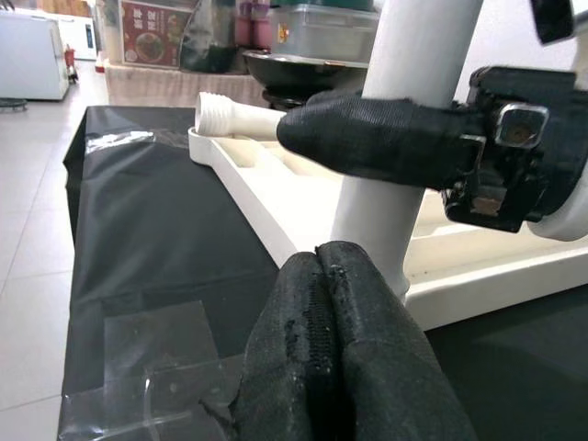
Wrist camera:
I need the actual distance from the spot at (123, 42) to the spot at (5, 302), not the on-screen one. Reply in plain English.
Estimated: 68.7 cm.

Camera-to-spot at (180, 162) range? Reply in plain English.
I'd estimate 37.2 cm.

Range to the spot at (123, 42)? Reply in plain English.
89.3 cm from the camera.

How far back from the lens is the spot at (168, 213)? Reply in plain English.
Approximately 28.9 cm.

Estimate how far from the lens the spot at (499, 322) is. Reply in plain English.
It's 21.8 cm away.

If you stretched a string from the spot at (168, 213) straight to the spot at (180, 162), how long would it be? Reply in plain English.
approx 9.9 cm

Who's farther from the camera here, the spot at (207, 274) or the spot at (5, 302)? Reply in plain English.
The spot at (5, 302) is more distant.

